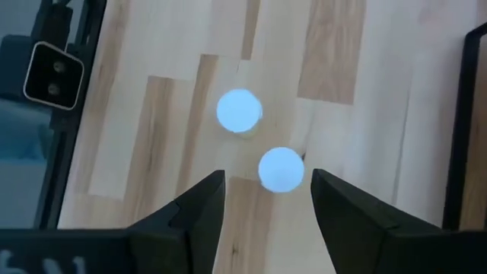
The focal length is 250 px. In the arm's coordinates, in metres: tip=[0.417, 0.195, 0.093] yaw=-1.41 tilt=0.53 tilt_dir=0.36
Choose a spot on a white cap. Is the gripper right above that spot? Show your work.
White cap: at (281, 164)
Going straight down, the gripper lands at: (271, 180)
Offset right in the picture ~ 0.006 m
Offset up in the picture ~ 0.009 m
Picture right, in the arm's axes = (cos(yaw), sin(yaw)) = (cos(-1.41), sin(-1.41)) = (0.160, -0.987)
Picture up, in the arm's axes = (-sin(yaw), cos(yaw)) = (0.987, 0.160)
Move = offset right * picture right + offset up * picture up = 0.006 * (0.160, -0.987) + 0.009 * (0.987, 0.160) = (0.010, -0.004) m
Target = tip + move = (0.417, 0.195) + (0.010, -0.004) = (0.427, 0.191) m
Distance to move = sqrt(0.010**2 + (-0.004)**2) = 0.011 m
Lined up (within 0.02 m)? 0.011 < 0.02, so yes
